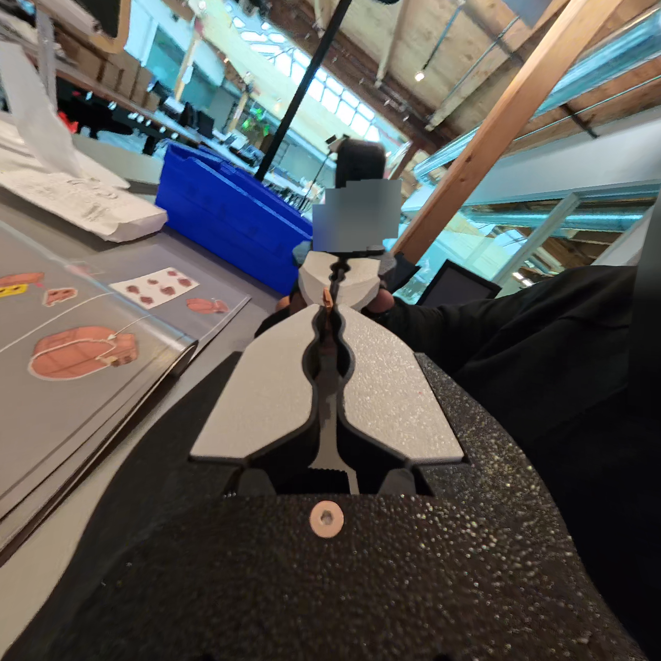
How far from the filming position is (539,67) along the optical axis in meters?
1.460

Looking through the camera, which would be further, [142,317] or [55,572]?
[142,317]

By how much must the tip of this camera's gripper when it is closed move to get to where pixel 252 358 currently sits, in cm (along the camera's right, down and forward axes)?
(-2.5, 2.0, -5.2)

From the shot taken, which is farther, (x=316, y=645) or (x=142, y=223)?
(x=142, y=223)

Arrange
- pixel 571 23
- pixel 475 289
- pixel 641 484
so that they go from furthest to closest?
pixel 571 23, pixel 475 289, pixel 641 484

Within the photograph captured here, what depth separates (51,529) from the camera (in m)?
0.107

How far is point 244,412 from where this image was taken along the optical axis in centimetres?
7.3

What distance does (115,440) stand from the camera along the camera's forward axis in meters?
0.145

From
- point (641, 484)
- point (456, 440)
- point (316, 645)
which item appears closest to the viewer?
point (316, 645)

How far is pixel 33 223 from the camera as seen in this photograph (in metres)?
0.241

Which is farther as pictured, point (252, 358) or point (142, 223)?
point (142, 223)

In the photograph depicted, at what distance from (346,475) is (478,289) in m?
0.981

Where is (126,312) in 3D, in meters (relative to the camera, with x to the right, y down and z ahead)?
(-0.121, -0.011, 0.164)

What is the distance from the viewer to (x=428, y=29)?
3.594 m

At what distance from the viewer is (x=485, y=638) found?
3.7 cm

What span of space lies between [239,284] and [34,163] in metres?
0.254

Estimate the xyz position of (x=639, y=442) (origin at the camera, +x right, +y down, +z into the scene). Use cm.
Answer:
(24.6, 8.9, 22.1)

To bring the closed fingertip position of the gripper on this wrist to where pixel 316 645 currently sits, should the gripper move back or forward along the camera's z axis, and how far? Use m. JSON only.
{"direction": "back", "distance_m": 0.106}

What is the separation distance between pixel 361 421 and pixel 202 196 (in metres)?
0.419

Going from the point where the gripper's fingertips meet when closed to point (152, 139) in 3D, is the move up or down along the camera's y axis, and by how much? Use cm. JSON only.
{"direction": "up", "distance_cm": 159.8}

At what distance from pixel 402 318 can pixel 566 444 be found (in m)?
0.229

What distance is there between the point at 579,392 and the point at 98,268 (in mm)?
461

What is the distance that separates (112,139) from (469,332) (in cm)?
420.6

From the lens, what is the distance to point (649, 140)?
2192mm

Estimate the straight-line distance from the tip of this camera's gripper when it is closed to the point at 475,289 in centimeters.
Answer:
102.4

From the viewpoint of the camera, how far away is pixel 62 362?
0.132 meters

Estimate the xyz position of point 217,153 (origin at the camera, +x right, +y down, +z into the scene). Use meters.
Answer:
(-1.389, -2.169, 3.396)
